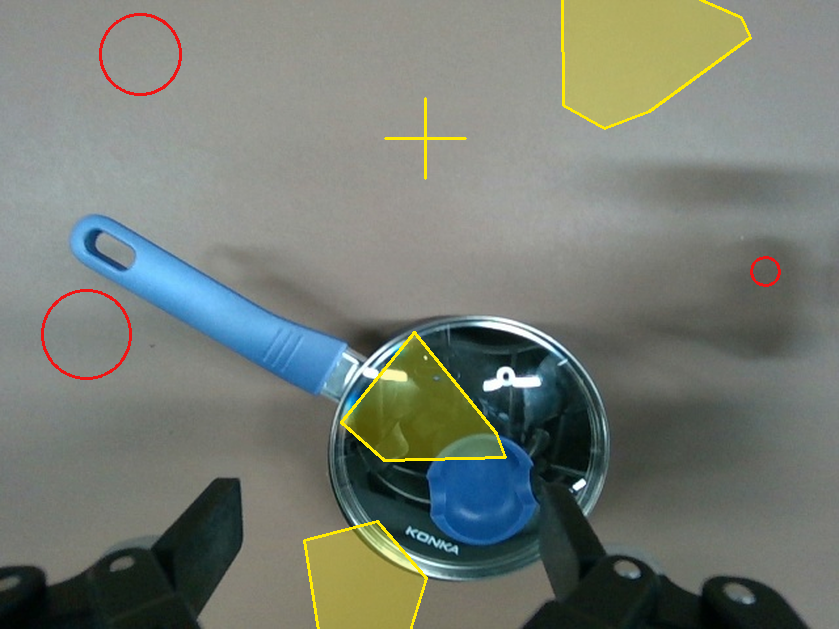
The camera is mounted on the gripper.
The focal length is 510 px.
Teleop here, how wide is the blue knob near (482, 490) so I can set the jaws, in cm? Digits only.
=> 5.4
